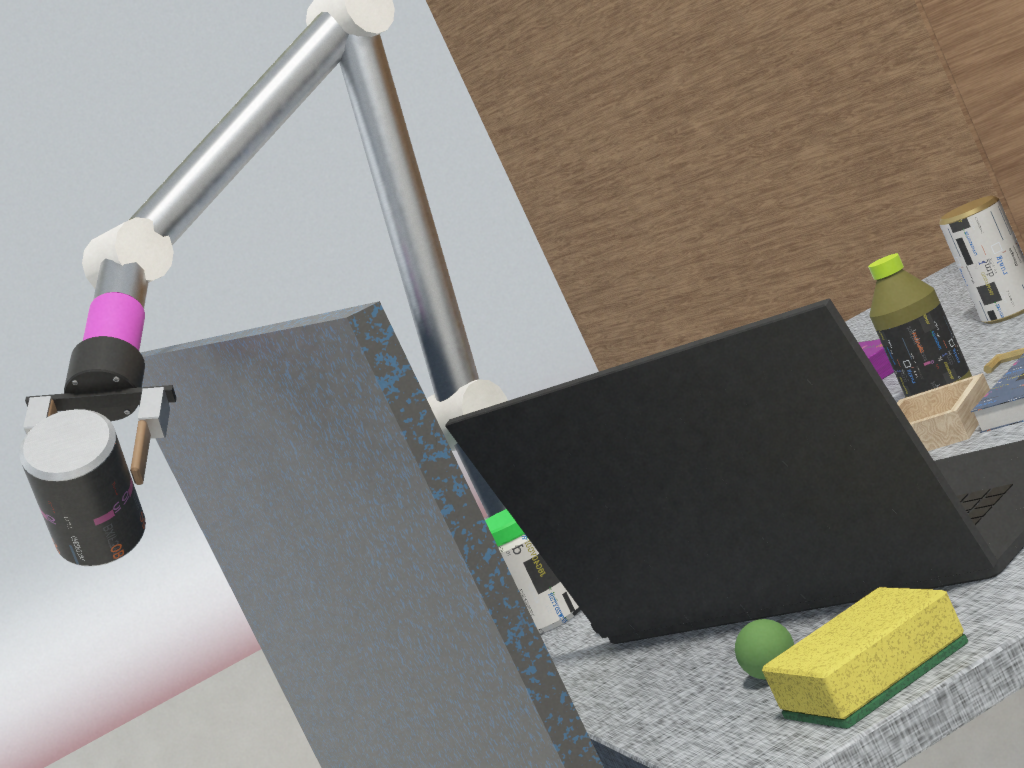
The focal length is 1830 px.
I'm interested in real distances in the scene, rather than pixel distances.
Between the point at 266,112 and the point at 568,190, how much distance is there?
15.780ft

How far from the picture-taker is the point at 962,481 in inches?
55.37

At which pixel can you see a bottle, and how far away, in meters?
[914,329], 1.692 meters

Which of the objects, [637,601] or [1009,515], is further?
[637,601]

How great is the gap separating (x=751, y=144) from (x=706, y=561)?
14.454 ft

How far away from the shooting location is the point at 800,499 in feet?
4.120

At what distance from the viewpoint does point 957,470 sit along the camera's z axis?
144.0 cm

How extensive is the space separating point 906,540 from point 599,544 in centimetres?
25.3

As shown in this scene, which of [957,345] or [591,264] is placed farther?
[591,264]

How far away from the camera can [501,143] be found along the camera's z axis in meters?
6.606

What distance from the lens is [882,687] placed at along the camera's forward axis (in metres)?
1.097

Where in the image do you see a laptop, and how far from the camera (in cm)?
(741,482), 127.3 cm

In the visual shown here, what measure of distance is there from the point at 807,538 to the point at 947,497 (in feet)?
0.393

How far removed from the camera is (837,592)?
1.294 metres

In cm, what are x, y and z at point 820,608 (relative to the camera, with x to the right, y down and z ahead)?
(22.1, 16.1, 131.3)

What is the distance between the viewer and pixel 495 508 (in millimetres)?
1694

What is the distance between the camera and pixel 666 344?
6386mm

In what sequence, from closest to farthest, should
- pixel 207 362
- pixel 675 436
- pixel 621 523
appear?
pixel 675 436 < pixel 621 523 < pixel 207 362

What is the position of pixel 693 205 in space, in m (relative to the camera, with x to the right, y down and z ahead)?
(0.590, -0.581, 5.952)
